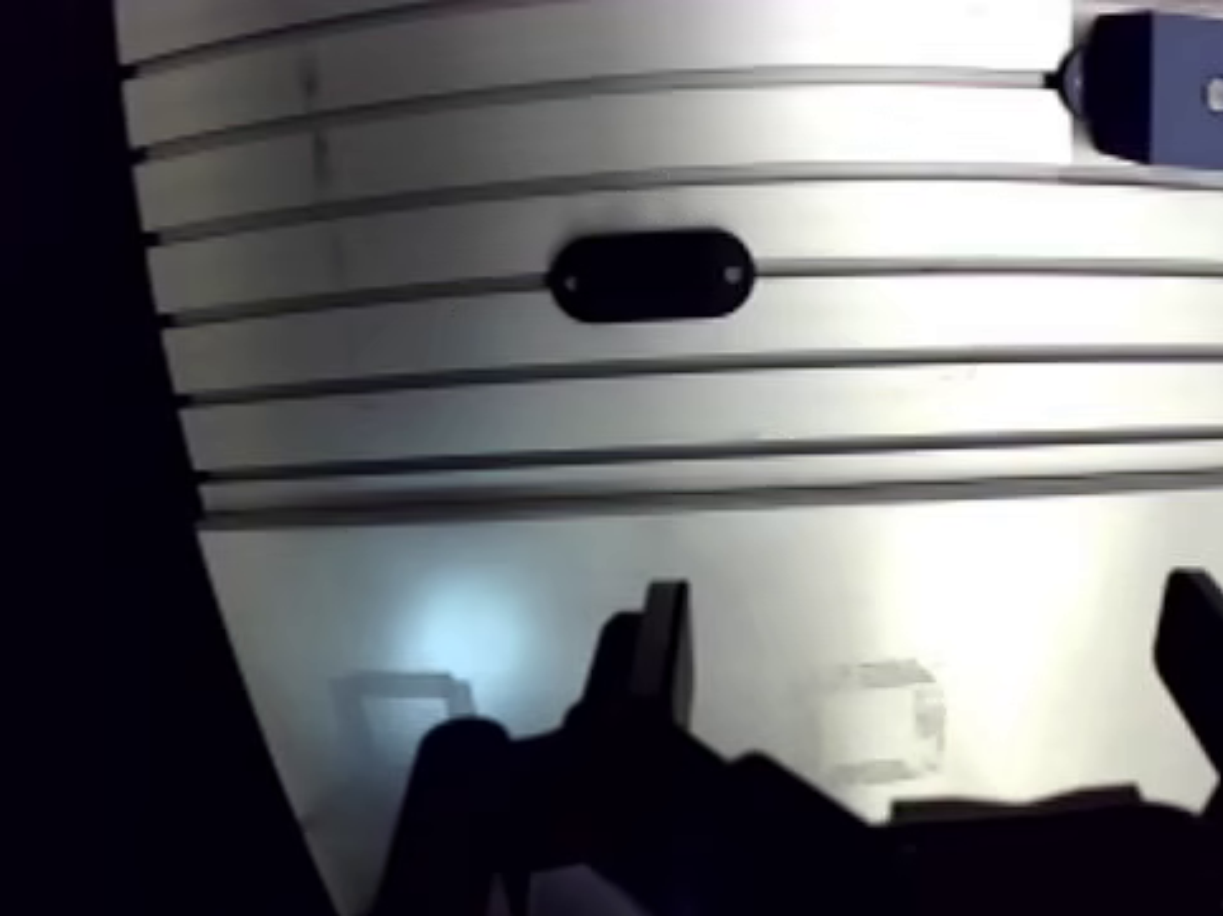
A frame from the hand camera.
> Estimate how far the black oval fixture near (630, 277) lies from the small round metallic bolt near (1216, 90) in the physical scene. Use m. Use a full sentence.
The direct distance between the small round metallic bolt near (1216, 90) and the black oval fixture near (630, 277) works out to 0.301 m.
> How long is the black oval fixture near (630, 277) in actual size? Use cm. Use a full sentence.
The longest visible dimension of the black oval fixture near (630, 277) is 10.6 cm.
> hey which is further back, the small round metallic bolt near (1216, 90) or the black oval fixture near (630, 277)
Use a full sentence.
From the camera's viewpoint, the farther of the small round metallic bolt near (1216, 90) and the black oval fixture near (630, 277) is the black oval fixture.
